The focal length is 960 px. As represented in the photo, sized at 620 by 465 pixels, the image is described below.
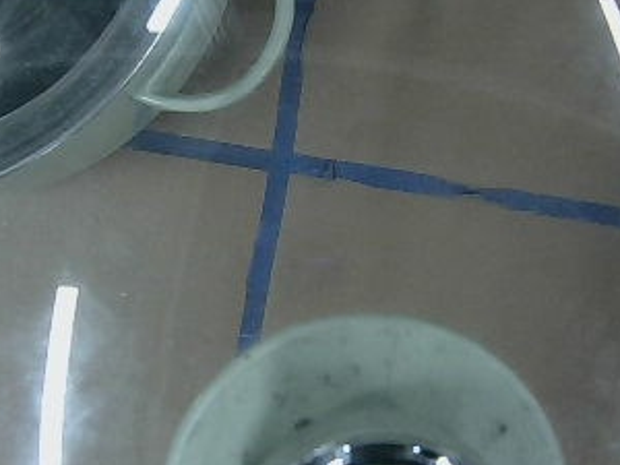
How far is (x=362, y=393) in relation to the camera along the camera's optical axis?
15.8 centimetres

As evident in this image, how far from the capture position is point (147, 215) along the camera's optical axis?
0.453m

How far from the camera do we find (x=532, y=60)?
444 mm

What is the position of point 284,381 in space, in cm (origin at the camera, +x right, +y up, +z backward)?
(-0.4, -2.4, -15.9)

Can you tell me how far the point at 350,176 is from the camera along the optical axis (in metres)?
0.454

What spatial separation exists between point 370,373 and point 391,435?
16 millimetres

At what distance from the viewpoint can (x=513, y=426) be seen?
0.163m

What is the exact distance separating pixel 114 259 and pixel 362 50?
0.501 ft

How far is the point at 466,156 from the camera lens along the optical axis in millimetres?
456

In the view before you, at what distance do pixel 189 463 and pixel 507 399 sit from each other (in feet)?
0.179

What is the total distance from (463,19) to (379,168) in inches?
3.12

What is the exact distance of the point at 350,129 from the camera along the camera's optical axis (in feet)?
1.483

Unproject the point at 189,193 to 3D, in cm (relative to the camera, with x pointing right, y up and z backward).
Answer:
(-5.7, 1.9, -45.2)

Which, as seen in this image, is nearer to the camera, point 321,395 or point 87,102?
point 321,395

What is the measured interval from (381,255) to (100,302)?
135 mm

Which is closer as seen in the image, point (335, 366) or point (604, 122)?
point (335, 366)

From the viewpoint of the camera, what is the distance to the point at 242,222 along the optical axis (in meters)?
0.455

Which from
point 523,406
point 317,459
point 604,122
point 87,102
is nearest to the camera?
point 317,459

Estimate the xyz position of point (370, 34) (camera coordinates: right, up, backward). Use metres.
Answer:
(0.028, 0.093, -0.446)

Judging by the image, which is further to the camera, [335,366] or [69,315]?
[69,315]

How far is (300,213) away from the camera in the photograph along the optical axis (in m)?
0.456

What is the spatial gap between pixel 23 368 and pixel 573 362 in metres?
0.262

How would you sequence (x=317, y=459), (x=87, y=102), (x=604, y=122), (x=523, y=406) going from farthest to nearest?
1. (x=604, y=122)
2. (x=87, y=102)
3. (x=523, y=406)
4. (x=317, y=459)
